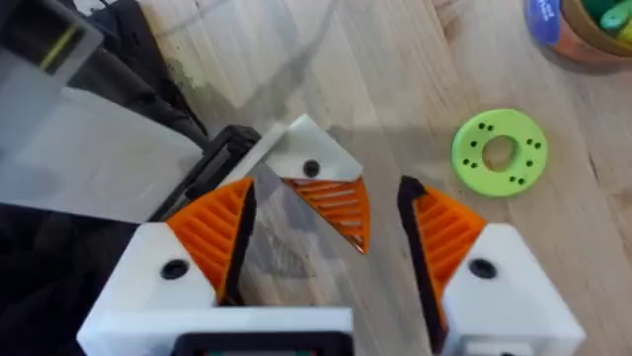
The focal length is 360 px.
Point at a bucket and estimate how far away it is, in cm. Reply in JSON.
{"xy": [583, 25], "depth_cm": 27.1}
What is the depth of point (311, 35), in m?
0.382
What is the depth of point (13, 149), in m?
0.136
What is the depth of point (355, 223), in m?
0.237
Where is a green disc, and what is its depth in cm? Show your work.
Pixel: (499, 150)
Edge pixels: (468, 120), (531, 184)
Span in pixels = sqrt((531 - 468)**2 + (184 - 120)**2) = 90 px
Real span ~ 8.9 cm
Depth = focal length * real span / span in pixels = 360 * 8.9 / 90 = 35.6 cm
